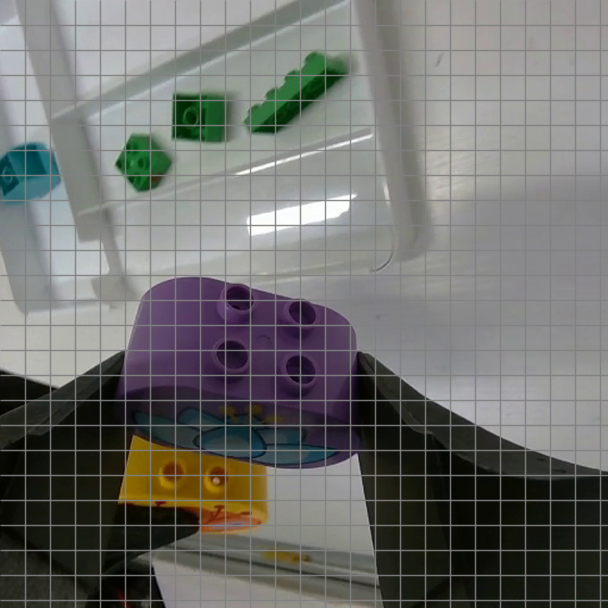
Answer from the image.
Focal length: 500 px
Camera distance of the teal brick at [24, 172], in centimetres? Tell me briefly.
Maybe 42.9 cm.
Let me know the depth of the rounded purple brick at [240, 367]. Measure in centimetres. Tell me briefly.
Depth: 11.4 cm.
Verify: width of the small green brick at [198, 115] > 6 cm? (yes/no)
No
